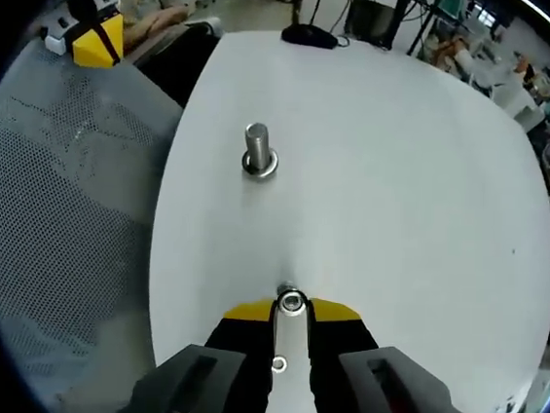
Q1. Which of these is closer to the viewer: point (270,103) or the washer seen at (293,303)? Answer in a sentence.
A1. The washer seen at (293,303) is in front.

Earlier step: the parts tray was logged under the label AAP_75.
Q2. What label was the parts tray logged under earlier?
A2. It was logged under the label AAP_75.

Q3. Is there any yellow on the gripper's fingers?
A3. Yes, the tips of the fingers are yellow.

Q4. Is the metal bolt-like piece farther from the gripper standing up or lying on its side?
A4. It is standing upright on the table.

Q5. Compare the bigger stud seen at (257,151) with the white table seen at (396,190): which one is closer to the camera? Tell me briefly.
A5. The bigger stud, by the look of it.

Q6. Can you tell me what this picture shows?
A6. A gripper with black and yellow fingers is over a white table, with a small metal ring-shaped part at its tips and a metal bolt-like piece standing further away.

